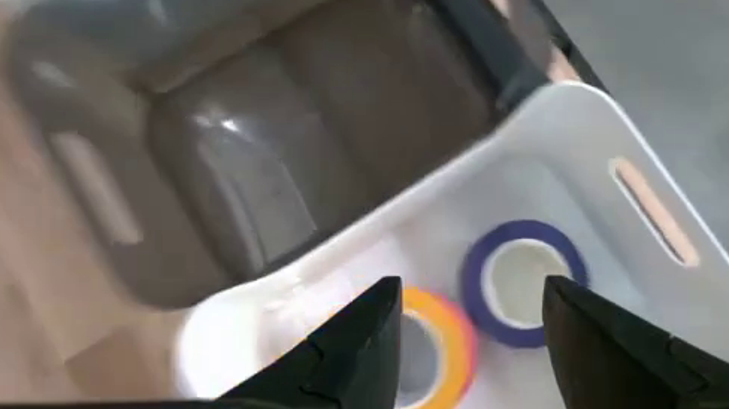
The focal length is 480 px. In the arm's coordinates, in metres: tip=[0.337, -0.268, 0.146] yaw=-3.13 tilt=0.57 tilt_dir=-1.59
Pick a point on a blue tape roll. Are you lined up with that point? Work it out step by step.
Blue tape roll: pixel (520, 279)
Spot straight below the gripper: (454, 306)
Gap right in the image ≈ 0.034 m
Gap up in the image ≈ 0.013 m
Image right, in the arm's axes = (cos(yaw), sin(yaw)) = (cos(-3.13), sin(-3.13)) = (-1.000, -0.012)
Image up, in the arm's axes = (-sin(yaw), cos(yaw)) = (0.012, -1.000)
Move = gap right · image right + gap up · image up = 0.034 · (-1.000, -0.012) + 0.013 · (0.012, -1.000) = (-0.034, -0.013) m
Target = tip + move = (0.337, -0.268) + (-0.034, -0.013) = (0.303, -0.281) m
Distance to move = √((-0.034)² + (-0.013)²) = 0.036 m
Lined up (within 0.02 m)? 0.036 ≥ 0.02, so no
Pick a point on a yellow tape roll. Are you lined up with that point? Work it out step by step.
Yellow tape roll: pixel (433, 353)
Spot straight below the gripper: (454, 306)
Gap right in the image ≈ -0.008 m
Gap up in the image ≈ -0.020 m
Image right, in the arm's axes = (cos(yaw), sin(yaw)) = (cos(-3.13), sin(-3.13)) = (-1.000, -0.012)
Image up, in the arm's axes = (-sin(yaw), cos(yaw)) = (0.012, -1.000)
Move = gap right · image right + gap up · image up = -0.008 · (-1.000, -0.012) + (-0.020) · (0.012, -1.000) = (0.008, 0.020) m
Target = tip + move = (0.337, -0.268) + (0.008, 0.020) = (0.345, -0.248) m
Distance to move = √(0.008² + 0.020²) = 0.022 m
Lined up (within 0.02 m)? 0.022 ≥ 0.02, so no
